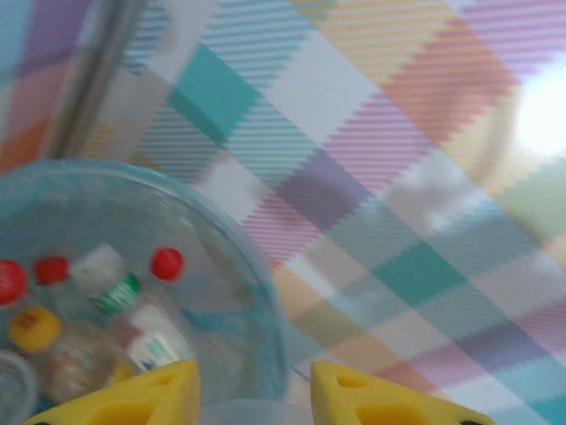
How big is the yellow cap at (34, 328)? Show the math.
Real size ≈ 3.4 cm
Edge pixels: (18, 312), (51, 345)
Size in pixels = √((51 − 18)² + (345 − 312)²) = 47 px
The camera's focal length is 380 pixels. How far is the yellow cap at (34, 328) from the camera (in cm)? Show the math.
Distance from the camera = focal length × real size ÷ size in pixels = 380 × 3.4 ÷ 47 = 27.5 cm
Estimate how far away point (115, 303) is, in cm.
30.8
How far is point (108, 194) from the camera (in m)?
0.324
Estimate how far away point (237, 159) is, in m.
0.483
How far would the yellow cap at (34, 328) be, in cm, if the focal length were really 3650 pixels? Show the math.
Distance from the camera = focal length × real size ÷ size in pixels = 3650 × 3.4 ÷ 47 = 264.0 cm
